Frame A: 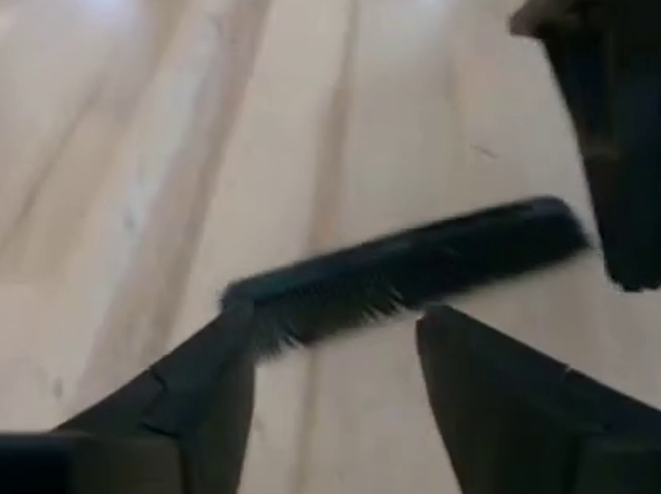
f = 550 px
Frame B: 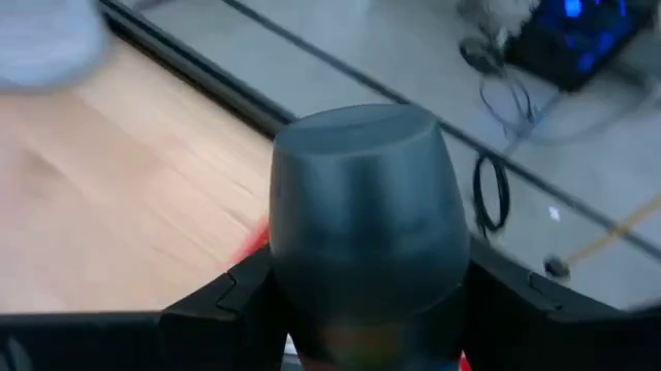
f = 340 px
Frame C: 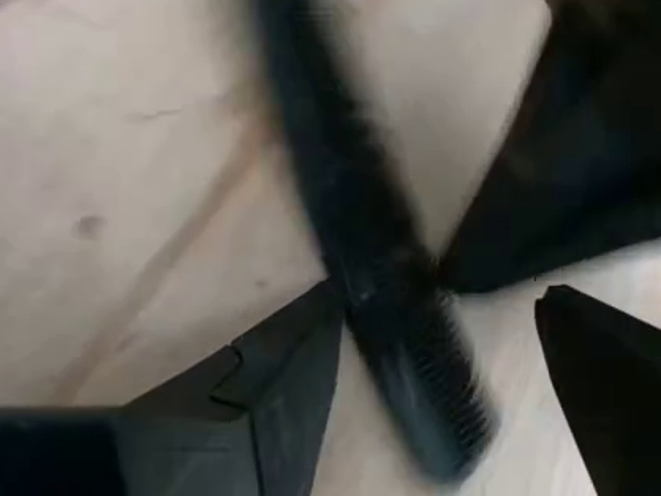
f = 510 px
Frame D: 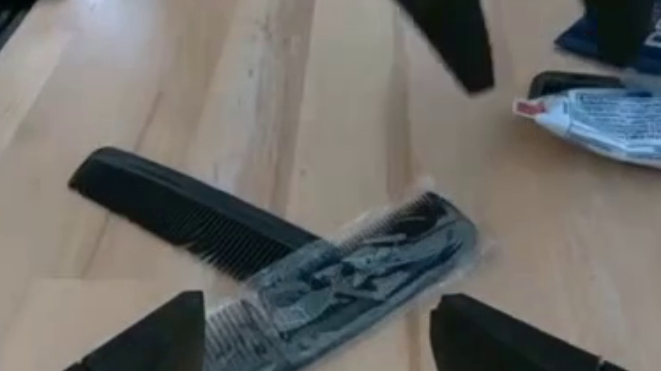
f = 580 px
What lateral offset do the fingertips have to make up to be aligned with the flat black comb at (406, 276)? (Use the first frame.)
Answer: Right 3.0 centimetres.
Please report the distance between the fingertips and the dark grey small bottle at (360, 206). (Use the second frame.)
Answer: About 4.5 centimetres.
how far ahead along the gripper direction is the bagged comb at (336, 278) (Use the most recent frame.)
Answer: About 7.5 centimetres.
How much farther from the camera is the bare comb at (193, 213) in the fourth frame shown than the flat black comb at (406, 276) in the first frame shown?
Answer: 4.1 centimetres.
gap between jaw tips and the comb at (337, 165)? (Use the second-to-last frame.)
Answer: About 3.7 centimetres.
